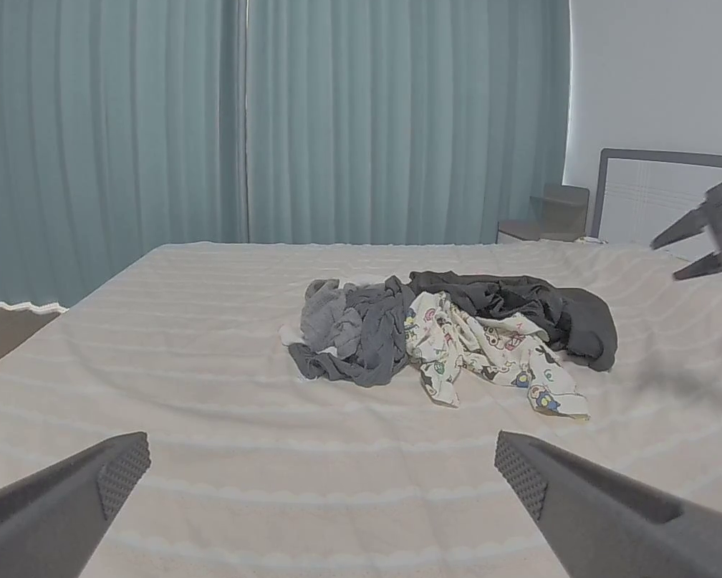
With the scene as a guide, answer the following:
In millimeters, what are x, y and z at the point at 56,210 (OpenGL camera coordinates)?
(-1512, 366, -1460)

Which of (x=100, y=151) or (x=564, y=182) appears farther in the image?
(x=564, y=182)

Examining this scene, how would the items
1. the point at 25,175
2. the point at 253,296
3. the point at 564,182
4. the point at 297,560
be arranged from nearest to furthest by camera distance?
1. the point at 297,560
2. the point at 253,296
3. the point at 25,175
4. the point at 564,182

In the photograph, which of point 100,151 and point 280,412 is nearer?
point 280,412

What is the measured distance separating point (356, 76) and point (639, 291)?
1379 mm

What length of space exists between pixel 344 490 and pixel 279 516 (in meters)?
0.077

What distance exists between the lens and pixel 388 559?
0.303 meters

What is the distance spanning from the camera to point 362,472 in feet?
1.348

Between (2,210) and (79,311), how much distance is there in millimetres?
1427

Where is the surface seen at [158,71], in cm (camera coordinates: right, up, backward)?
(-88.9, 96.4, -132.9)

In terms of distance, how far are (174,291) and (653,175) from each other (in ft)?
5.830

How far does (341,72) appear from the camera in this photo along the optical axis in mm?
1486

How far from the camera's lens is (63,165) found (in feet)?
4.559

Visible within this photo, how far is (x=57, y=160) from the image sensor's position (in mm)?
1375

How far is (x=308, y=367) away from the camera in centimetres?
58.9

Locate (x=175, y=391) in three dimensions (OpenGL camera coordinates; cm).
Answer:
(-28.0, -16.2, -52.0)

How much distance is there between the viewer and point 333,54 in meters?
1.451

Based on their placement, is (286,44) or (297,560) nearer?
(297,560)

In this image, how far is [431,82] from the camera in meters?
1.572

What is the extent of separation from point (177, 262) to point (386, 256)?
719 millimetres

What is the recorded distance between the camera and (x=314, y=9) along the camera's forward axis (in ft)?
4.477

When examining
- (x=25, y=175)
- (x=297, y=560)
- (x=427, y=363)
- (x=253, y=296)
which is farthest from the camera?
(x=25, y=175)

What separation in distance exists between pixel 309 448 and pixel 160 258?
1032 mm
